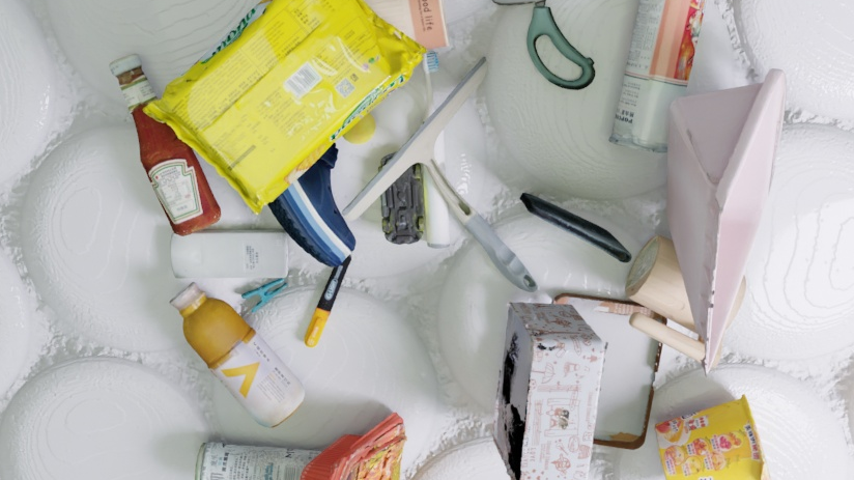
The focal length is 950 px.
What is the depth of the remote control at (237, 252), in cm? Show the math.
Opposite edges: (170, 255), (288, 253)
Actual size across the view: about 13.7 cm
Apparent size = sqrt((288 - 170)^2 + (255 - 253)^2) = 118 px
Distance from the camera = focal length * actual size / apparent size = 950 * 13.7 / 118 = 110.3 cm
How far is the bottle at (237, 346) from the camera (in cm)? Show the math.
Opposite edges: (179, 291), (291, 415)
Actual size across the view: about 19.3 cm
Apparent size = sqrt((291 - 179)^2 + (415 - 291)^2) = 167 px
Distance from the camera = focal length * actual size / apparent size = 950 * 19.3 / 167 = 109.8 cm
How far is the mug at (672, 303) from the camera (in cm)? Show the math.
Opposite edges: (631, 266), (731, 323)
Actual size across the view: about 12.6 cm
Apparent size = sqrt((731 - 631)^2 + (323 - 266)^2) = 115 px
Distance from the camera = focal length * actual size / apparent size = 950 * 12.6 / 115 = 104.1 cm
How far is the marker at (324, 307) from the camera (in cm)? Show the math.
Opposite edges: (347, 256), (310, 347)
Actual size across the view: about 11.5 cm
Apparent size = sqrt((347 - 310)^2 + (347 - 256)^2) = 98 px
Distance from the camera = focal length * actual size / apparent size = 950 * 11.5 / 98 = 111.5 cm
